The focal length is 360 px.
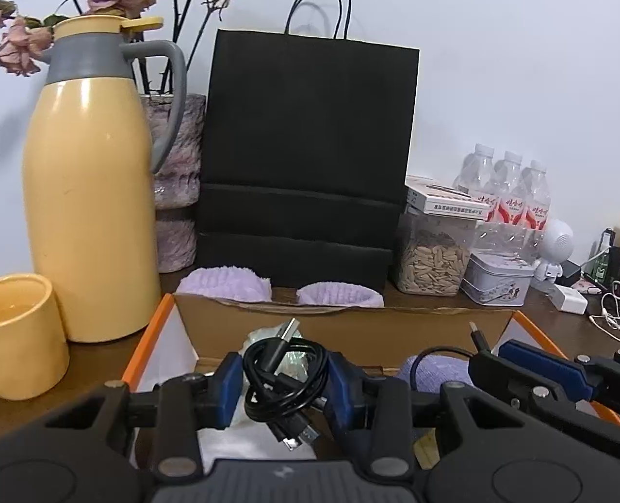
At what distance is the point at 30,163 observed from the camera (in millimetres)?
240

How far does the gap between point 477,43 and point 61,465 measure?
0.672m

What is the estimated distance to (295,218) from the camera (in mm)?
453

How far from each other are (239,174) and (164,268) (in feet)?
0.533

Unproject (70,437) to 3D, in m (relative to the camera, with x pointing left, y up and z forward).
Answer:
(0.050, -0.038, 0.055)

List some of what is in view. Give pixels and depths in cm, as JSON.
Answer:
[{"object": "yellow jug", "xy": [90, 197], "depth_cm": 26.4}, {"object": "black bag", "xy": [308, 154], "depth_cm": 43.0}, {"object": "tin", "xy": [497, 277], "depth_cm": 47.5}, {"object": "open box", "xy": [342, 323], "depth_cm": 29.9}, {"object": "brown table", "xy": [575, 328], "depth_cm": 44.5}, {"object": "purple cloth", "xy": [434, 370], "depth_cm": 22.3}]

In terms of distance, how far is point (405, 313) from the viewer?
0.989 feet

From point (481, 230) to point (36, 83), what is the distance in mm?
799

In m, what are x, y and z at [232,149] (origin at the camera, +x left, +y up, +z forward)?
(0.093, 0.125, 0.423)

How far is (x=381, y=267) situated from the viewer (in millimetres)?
474

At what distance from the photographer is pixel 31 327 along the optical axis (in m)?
0.211

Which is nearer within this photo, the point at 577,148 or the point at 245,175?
the point at 245,175

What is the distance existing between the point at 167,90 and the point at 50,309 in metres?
0.286

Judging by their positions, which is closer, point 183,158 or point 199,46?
point 183,158

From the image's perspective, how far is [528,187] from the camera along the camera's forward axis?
1.796 feet

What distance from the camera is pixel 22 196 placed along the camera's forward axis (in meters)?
0.505

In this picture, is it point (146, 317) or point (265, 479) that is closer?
point (265, 479)

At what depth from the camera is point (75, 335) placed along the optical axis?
0.289 meters
